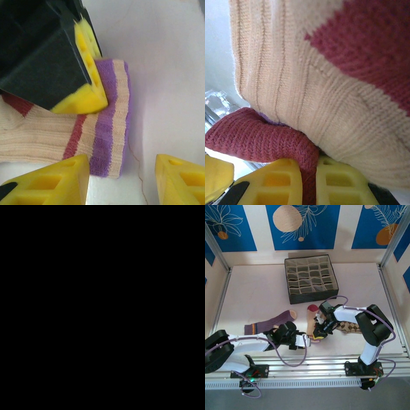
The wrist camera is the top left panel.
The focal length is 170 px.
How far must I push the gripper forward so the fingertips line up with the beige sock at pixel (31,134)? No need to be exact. approx. 5 centimetres
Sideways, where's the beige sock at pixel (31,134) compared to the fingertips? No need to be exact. left 8 centimetres
